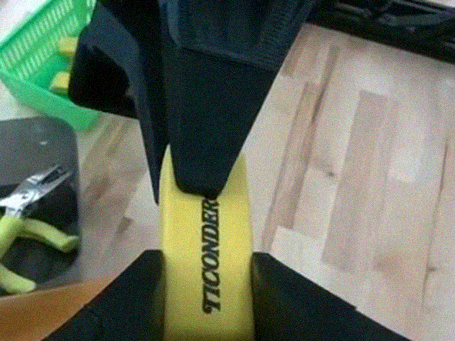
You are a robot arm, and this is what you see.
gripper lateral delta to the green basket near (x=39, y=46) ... 5.5 inches left.
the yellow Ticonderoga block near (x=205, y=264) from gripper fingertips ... 0.5 inches.
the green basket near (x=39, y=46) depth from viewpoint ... 18.6 inches.
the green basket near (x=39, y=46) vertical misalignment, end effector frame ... 1.4 inches up.
